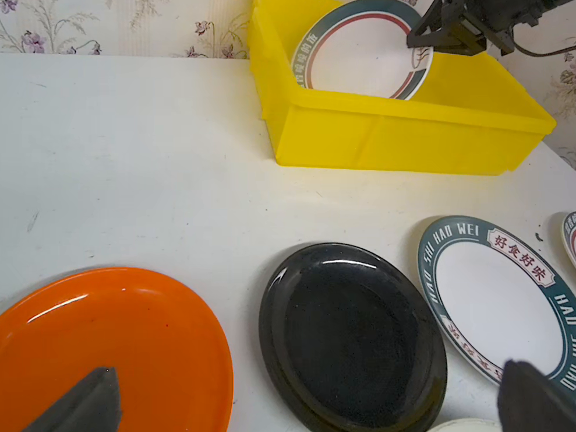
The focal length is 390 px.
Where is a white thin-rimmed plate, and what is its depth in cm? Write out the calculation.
Position in the image: (353, 56)
Endpoints: (303, 38), (432, 52)
Span in pixels = sqrt((432 - 303)^2 + (52 - 38)^2) = 130 px
Actual span ≈ 15.3 cm
Depth = focal length * actual span / span in pixels = 390 * 15.3 / 130 = 45.9 cm
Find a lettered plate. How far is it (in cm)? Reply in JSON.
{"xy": [504, 306], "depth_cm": 38.1}
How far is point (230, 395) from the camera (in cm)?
24.5
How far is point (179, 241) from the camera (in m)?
0.33
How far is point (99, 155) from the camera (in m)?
0.37
